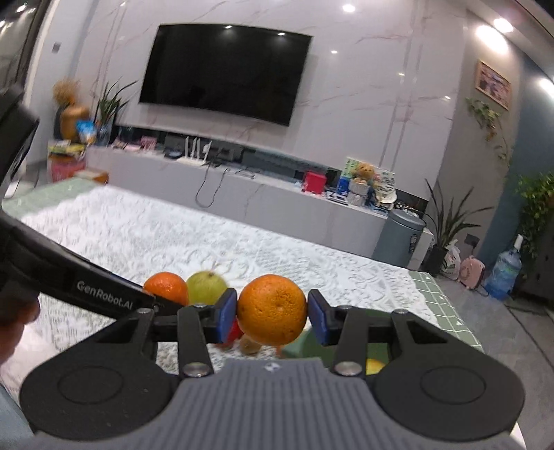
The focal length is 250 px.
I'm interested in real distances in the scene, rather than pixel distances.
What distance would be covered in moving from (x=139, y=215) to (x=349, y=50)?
1.777 meters

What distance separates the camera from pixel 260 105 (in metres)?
1.607

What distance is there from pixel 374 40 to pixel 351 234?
145.9 cm

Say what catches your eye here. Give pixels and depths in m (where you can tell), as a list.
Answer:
- long cabinet [242, 194]: 1.658 m
- television [225, 71]: 1.538 m
- plate [294, 348]
- green fruit [207, 286]: 0.282 m

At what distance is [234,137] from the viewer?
1.784 meters

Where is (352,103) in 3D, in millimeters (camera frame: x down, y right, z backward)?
(-907, 561, -1601)

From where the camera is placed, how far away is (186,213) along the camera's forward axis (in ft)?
2.042

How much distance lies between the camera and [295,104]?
1.653 m

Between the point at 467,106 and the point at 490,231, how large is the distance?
1.119 meters

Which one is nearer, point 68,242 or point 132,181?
point 68,242

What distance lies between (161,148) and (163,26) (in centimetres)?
105.0

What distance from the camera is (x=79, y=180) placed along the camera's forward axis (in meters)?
0.656

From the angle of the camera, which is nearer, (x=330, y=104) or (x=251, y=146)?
(x=330, y=104)

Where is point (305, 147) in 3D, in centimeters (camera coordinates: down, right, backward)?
(-60.5, 23.2, -175.9)

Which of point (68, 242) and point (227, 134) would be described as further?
point (227, 134)

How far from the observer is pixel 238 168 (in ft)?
5.919

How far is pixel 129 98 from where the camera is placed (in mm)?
1735

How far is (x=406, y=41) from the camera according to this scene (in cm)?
135.1
